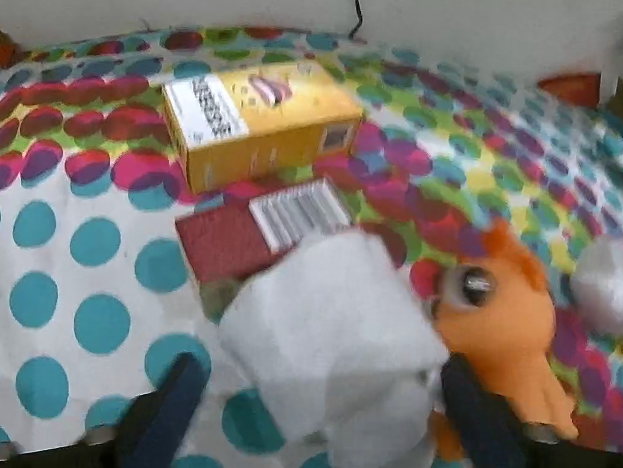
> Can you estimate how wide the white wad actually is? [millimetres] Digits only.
55
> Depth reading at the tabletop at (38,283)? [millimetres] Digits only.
123
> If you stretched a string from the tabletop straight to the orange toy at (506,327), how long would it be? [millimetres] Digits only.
178
